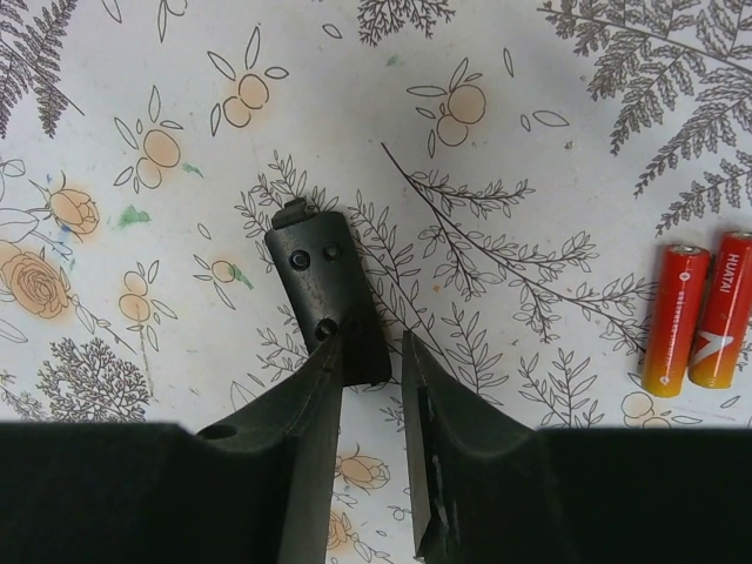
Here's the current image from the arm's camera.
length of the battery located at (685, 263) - 4.3 cm
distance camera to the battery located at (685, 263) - 11.7 cm
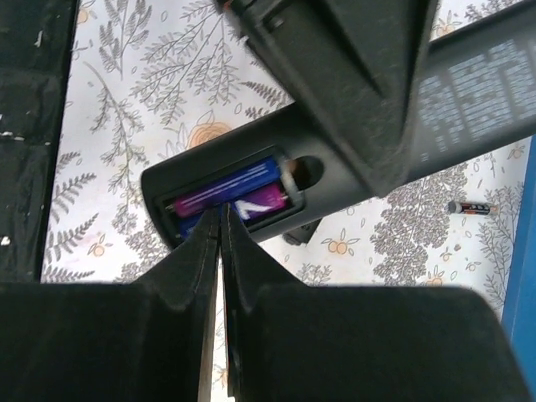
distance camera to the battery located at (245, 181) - 14.5 cm
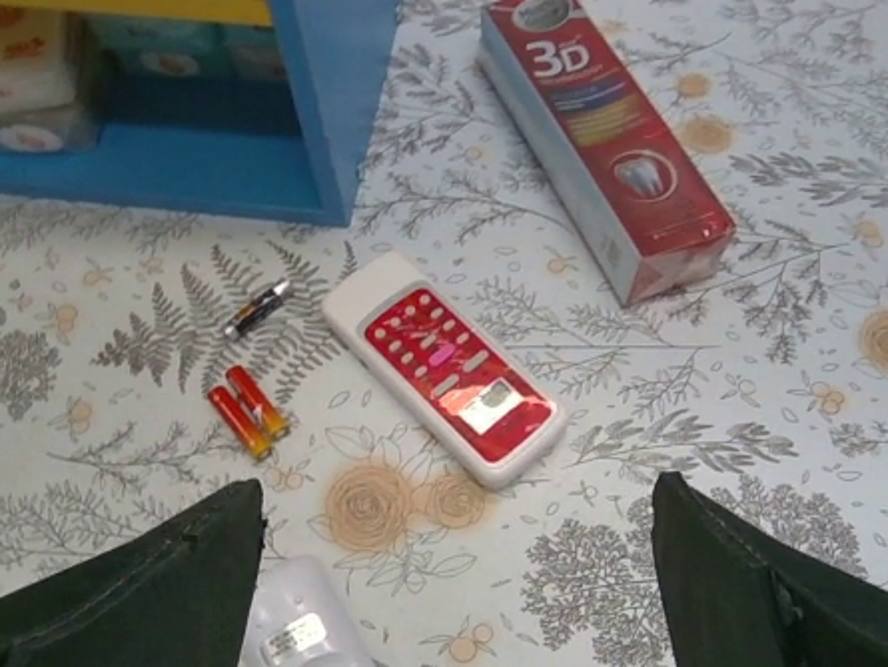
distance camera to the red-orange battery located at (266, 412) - 37.4 cm
